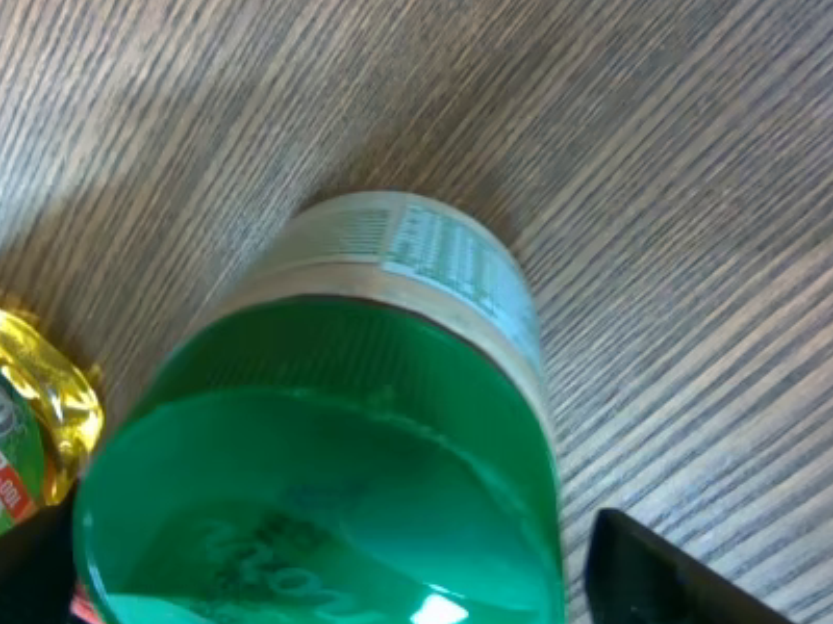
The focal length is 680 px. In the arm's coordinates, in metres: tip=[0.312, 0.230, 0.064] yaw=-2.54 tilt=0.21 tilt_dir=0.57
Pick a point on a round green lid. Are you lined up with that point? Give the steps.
Round green lid: at (319, 500)
Where the gripper would land: (331, 539)
Offset right in the picture ≈ 0.002 m
Offset up in the picture ≈ 0.018 m
Picture right, in the arm's axes = (cos(yaw), sin(yaw)) = (cos(-2.54), sin(-2.54)) = (-0.824, -0.566)
Picture up, in the arm's axes = (-sin(yaw), cos(yaw)) = (0.566, -0.824)
Move = offset right × picture right + offset up × picture up = 0.002 × (-0.824, -0.566) + 0.018 × (0.566, -0.824) = (0.009, -0.016) m
Target = tip + move = (0.312, 0.230) + (0.009, -0.016) = (0.321, 0.214) m
Distance to move = √(0.009² + (-0.016)²) = 0.018 m
Lined up (within 0.02 m)? 0.018 < 0.02, so yes
